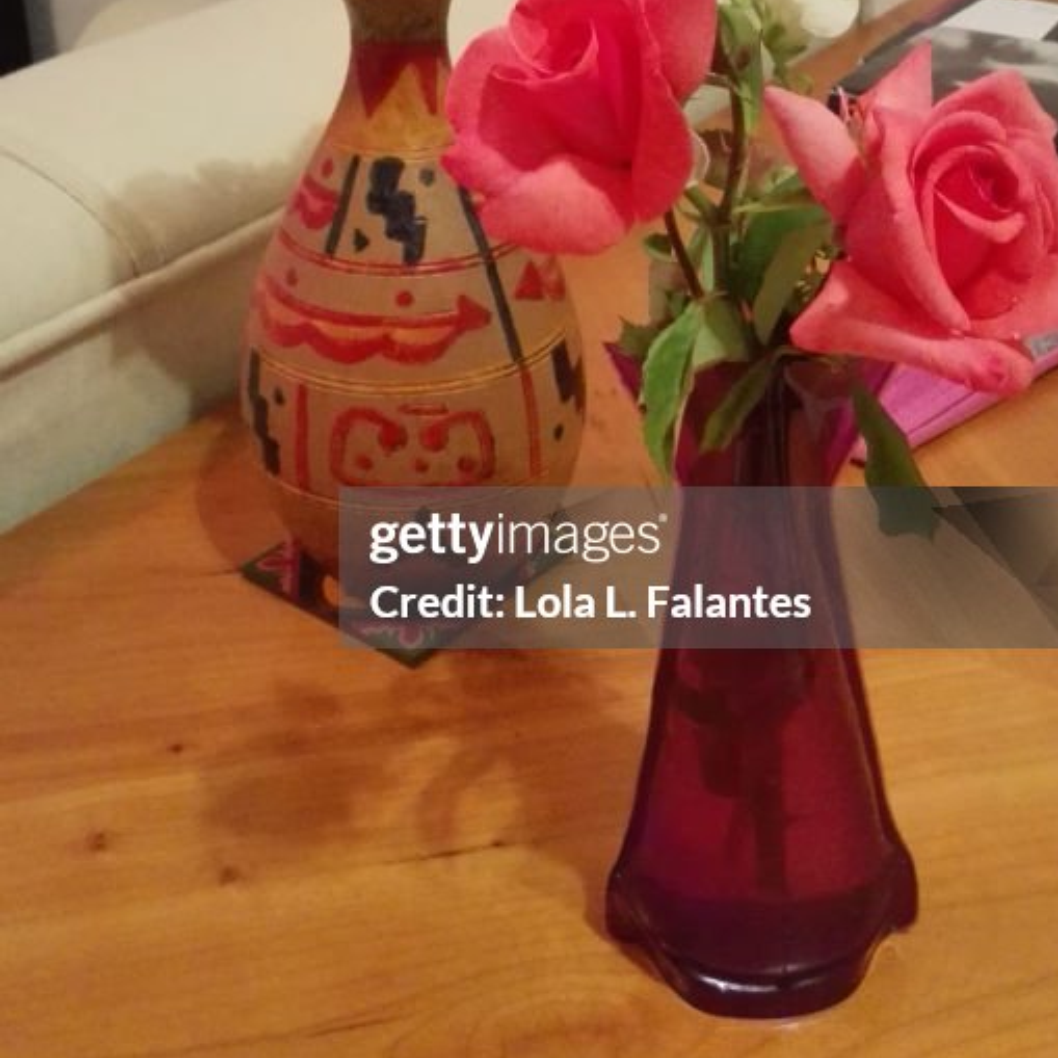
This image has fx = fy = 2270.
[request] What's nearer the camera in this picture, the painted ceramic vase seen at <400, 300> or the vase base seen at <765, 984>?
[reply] The vase base
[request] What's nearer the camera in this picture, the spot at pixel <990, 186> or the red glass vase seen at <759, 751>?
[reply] The spot at pixel <990, 186>
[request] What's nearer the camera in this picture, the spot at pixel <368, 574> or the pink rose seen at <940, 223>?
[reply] The pink rose seen at <940, 223>
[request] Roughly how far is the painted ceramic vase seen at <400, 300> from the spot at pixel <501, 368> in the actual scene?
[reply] 0.05 metres
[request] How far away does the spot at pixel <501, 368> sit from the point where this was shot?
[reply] 0.81 metres
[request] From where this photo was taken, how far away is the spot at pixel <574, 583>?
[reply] 0.90 metres
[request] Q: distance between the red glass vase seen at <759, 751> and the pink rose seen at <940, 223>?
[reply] 0.19 metres
